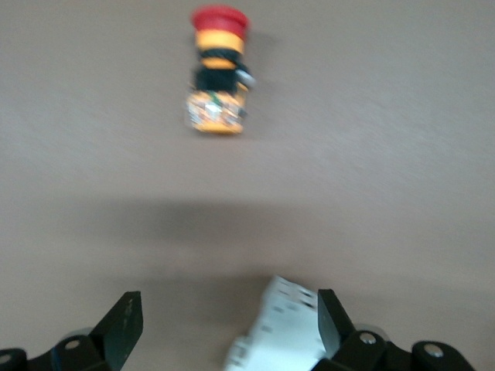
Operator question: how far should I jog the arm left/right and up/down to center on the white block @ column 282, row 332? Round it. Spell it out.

Three centimetres right, three centimetres down.

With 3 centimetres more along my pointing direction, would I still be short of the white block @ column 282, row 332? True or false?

False.

